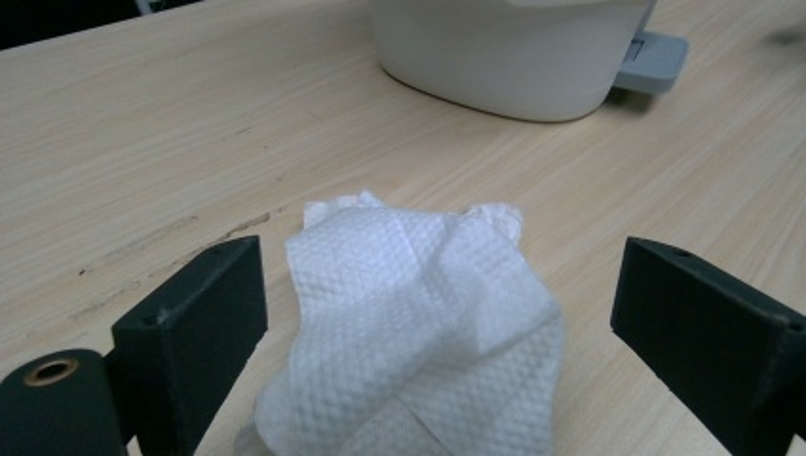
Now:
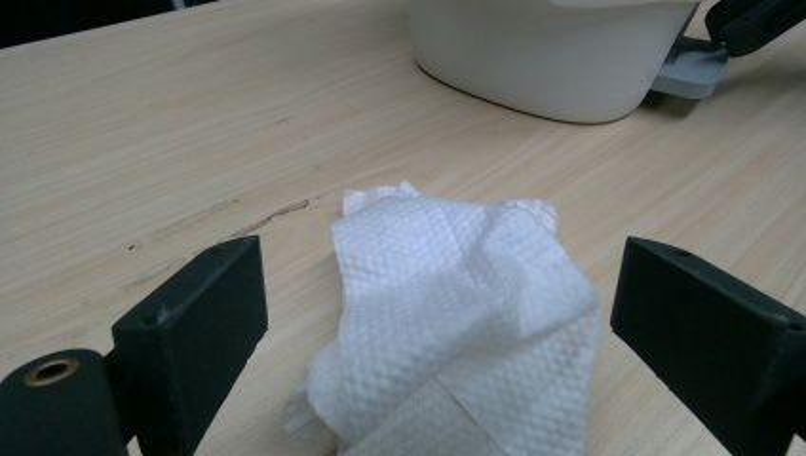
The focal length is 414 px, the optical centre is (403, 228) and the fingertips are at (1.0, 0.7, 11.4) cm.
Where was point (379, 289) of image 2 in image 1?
[335, 308]
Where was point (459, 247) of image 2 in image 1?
[417, 260]
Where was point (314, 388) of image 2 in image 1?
[265, 419]
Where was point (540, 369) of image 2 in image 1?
[504, 382]
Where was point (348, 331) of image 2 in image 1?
[299, 357]
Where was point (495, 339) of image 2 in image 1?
[453, 355]
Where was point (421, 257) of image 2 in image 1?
[378, 272]
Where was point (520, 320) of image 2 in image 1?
[477, 336]
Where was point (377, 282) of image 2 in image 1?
[333, 300]
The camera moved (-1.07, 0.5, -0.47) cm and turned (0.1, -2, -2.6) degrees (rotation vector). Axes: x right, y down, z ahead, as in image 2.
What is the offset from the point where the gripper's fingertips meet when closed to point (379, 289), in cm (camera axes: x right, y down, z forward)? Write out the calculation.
In image 1: (335, 308)
Lens distortion: small
Without the rotation = (335, 308) rotated by (-0.1, 2, 2.6) degrees = (346, 306)
Disparity in x = 346 - 379 = -33 px
Pixels from centre = 346 - 403 = -57 px
Depth = (focal length * move right - pixels from centre * move ahead) / disparity = (414 * (-1.07) - (-57) * (-0.47)) / (-33) = (-442.98 - 26.79) / (-33) = -469.77 / (-33) = 14.2 cm
Right of the camera = (x - centre x) * depth / focal length = (379 - 403) * 14.2 / 414 = -0.8 cm
Down from the camera = (y - centre y) * depth / focal length = (289 - 228) * 14.2 / 414 = 2.1 cm
From the fingertips = (right, down, depth) - fingertips = (-0.8, 2.1, 14.2) - (1.0, 0.7, 11.4) = (-1.8, 1.4, 2.8) cm
Between the fingers? no
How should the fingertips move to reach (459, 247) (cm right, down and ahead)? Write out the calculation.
In image 1: (417, 260)
Lens distortion: small
Without the rotation = (417, 260) rotated by (-0.1, 2, 2.6) degrees = (430, 262)
Disparity in x = 430 - 459 = -29 px
Pixels from centre = 430 - 403 = 27 px
Depth = (focal length * move right - pixels from centre * move ahead) / disparity = (414 * (-1.07) - 27 * (-0.47)) / (-29) = (-442.98 - (-12.69)) / (-29) = -430.29 / (-29) = 14.8 cm
Right of the camera = (x - centre x) * depth / focal length = (459 - 403) * 14.8 / 414 = 2.0 cm
Down from the camera = (y - centre y) * depth / focal length = (247 - 228) * 14.8 / 414 = 0.7 cm
From the fingertips = (right, down, depth) - fingertips = (2.0, 0.7, 14.8) - (1.0, 0.7, 11.4) = (1.0, 0.0, 3.4) cm
Between the fingers? no
